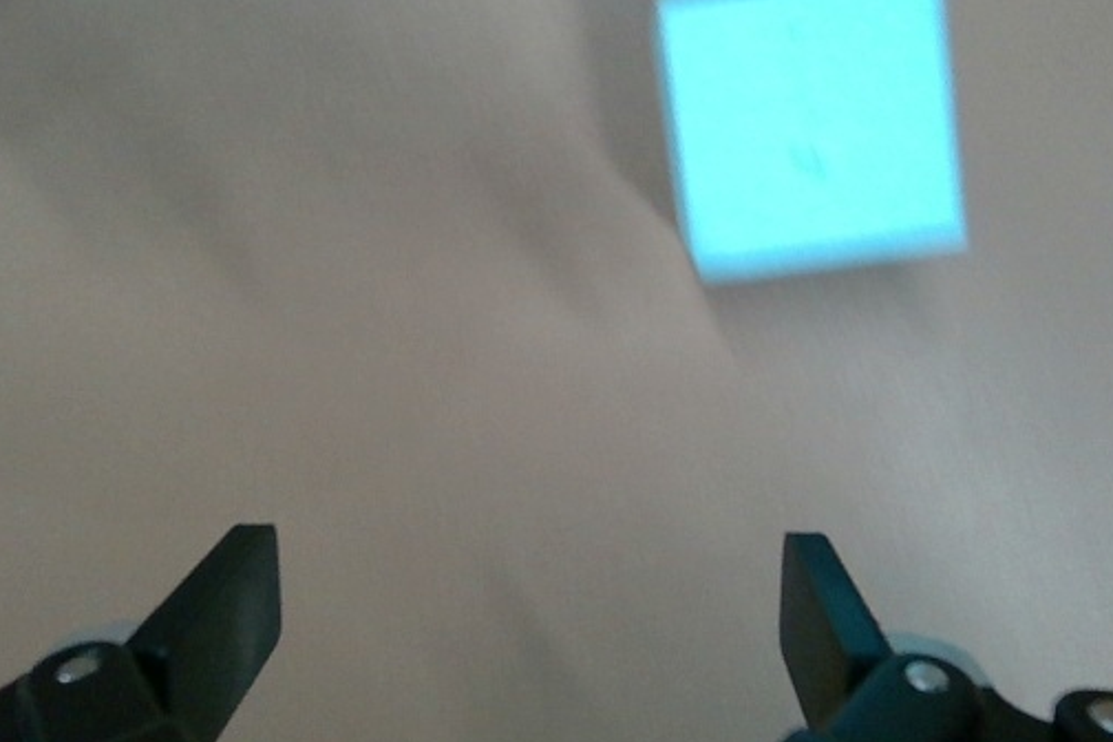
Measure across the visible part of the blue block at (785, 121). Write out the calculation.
True span ≈ 6.1 cm
Edges: (667, 137), (952, 100)
Span in the image = √((952 - 667)² + (137 - 100)²) = 287 px
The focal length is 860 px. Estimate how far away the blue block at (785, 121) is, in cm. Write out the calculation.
Depth = focal length × true span / span in the image = 860 × 6.1 / 287 = 18.3 cm
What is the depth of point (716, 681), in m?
0.266
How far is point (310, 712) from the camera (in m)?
0.274
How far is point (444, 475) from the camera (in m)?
0.262
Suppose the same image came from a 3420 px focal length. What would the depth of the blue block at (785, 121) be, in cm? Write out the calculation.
Depth = focal length × true span / span in the image = 3420 × 6.1 / 287 = 72.7 cm
